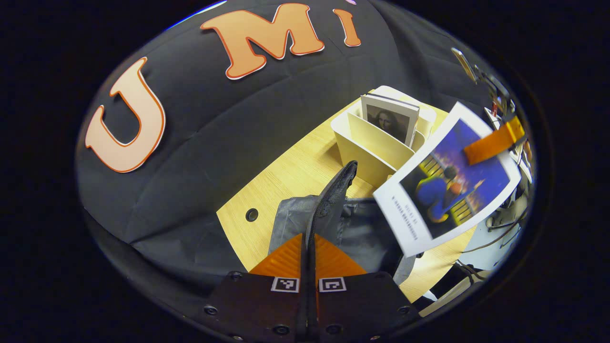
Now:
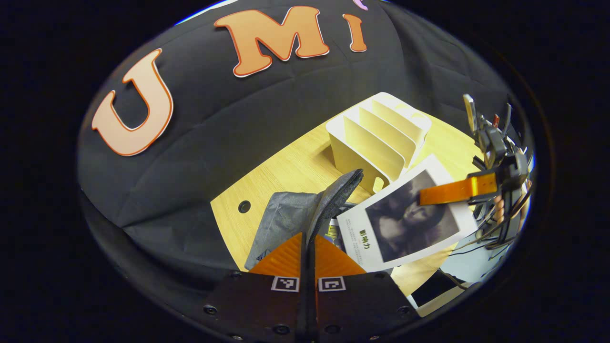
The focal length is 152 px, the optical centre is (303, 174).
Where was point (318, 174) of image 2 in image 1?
[325, 175]
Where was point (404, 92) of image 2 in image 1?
[403, 84]
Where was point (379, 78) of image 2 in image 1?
[376, 72]
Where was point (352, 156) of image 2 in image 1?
[360, 154]
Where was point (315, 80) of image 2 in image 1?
[312, 78]
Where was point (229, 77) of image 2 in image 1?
[222, 81]
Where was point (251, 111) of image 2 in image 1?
[249, 114]
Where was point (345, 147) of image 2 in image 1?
[352, 145]
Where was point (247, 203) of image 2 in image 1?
[254, 211]
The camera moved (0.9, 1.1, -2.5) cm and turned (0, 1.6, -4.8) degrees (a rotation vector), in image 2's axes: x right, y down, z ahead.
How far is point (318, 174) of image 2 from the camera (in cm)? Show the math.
Same point in image 1: (325, 175)
Lens distortion: small
Without the rotation = (325, 175) rotated by (0, -1.6, 4.8) degrees = (321, 177)
Parallax in x = 321 − 318 = 3 px, too small to triangulate
Depth ≈ 53.9 cm
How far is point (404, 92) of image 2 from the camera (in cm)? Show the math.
Same point in image 1: (403, 84)
Lens distortion: too large to triangulate
Depth ≈ 88.1 cm
